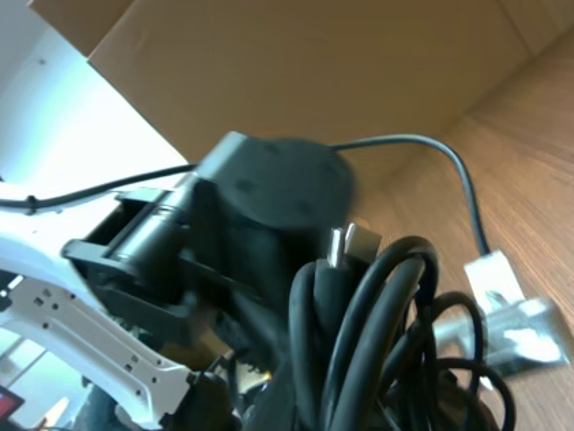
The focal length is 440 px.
Checking: how far is pixel 23,64 from my camera right now, in inches? Number only.
Answer:
86.8
Please tell me the depth of pixel 353,111 as seen from the camera. (in inches) Number only.
Answer:
35.0
What depth would a depth sensor at the camera report for pixel 210,382, in inches? Number only.
Answer:
19.7
I'm wondering how far pixel 293,265 is from pixel 116,117. (in inches) Number only.
Answer:
90.5
What is the distance between the camera and pixel 164,328, in inches? Number only.
Answer:
9.3
Compute the norm of the vector from pixel 23,64 to pixel 173,94. (in inches) Number only.
Answer:
66.7
Of pixel 116,117 and pixel 173,94, which has the smaller depth?
Answer:
pixel 173,94
If you stretched a string from pixel 164,328 straight to pixel 210,382, how long would it be, in inches? Number only.
Answer:
11.6
